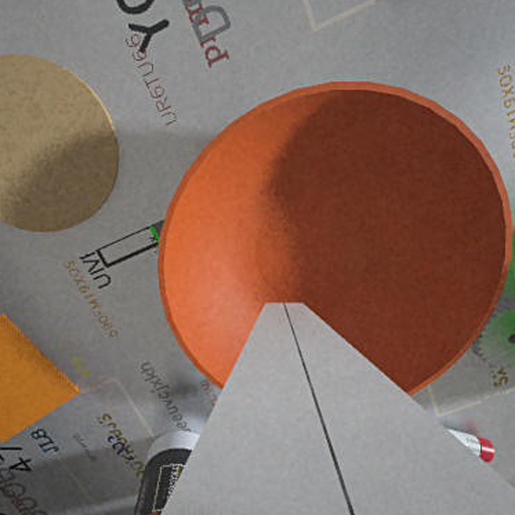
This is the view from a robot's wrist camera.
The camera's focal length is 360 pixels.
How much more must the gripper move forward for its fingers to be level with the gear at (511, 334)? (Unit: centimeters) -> 7.6 centimeters.
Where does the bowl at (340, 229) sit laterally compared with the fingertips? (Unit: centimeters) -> Right by 4.0 centimeters.
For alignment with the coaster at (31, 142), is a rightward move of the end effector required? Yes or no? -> No.
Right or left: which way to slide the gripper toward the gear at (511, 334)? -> Right.
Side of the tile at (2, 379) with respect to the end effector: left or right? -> Left.
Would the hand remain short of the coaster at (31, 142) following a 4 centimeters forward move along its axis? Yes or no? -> Yes.
